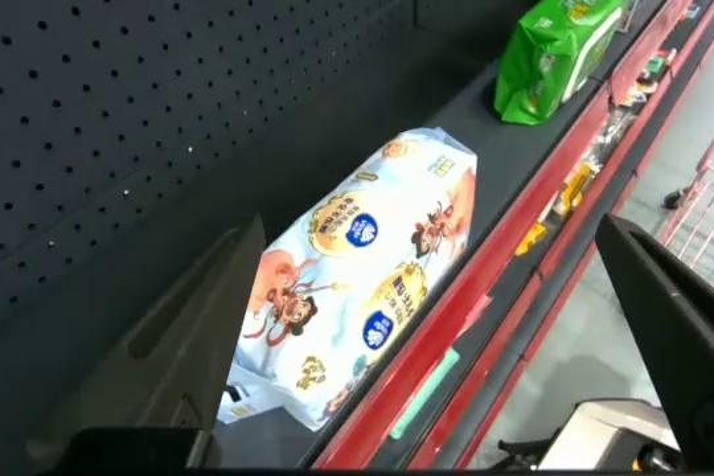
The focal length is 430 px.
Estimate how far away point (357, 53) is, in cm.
58.7
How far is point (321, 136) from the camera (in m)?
0.52
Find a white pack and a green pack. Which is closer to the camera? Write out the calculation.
White pack: at (361, 265), depth ≈ 26.8 cm
Green pack: at (552, 60), depth ≈ 43.4 cm
Comparison: 26.8 < 43.4
Closer to the camera: white pack
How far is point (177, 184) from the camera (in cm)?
45.4
